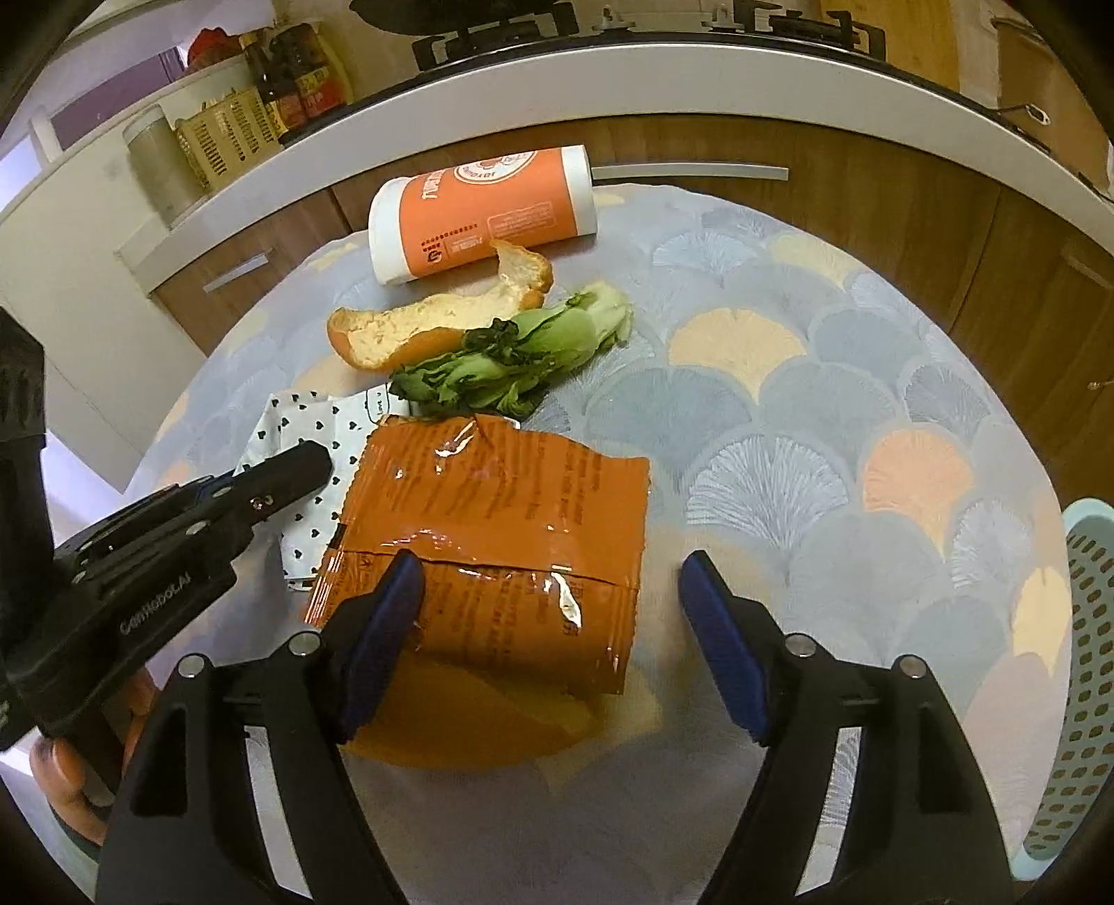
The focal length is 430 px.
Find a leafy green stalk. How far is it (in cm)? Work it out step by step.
Position in the image: (530, 349)
Edge pixels: (498, 318), (535, 409)
Span in pixels = √((535 - 498)² + (409 - 318)²) = 98 px
Actual span ≈ 3.7 cm
Depth = focal length · actual span / span in pixels = 430 · 3.7 / 98 = 16.2 cm
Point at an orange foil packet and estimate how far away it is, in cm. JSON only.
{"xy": [488, 530], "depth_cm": 11.6}
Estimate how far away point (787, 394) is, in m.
0.145
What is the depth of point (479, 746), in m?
0.090
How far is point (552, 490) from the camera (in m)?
0.124
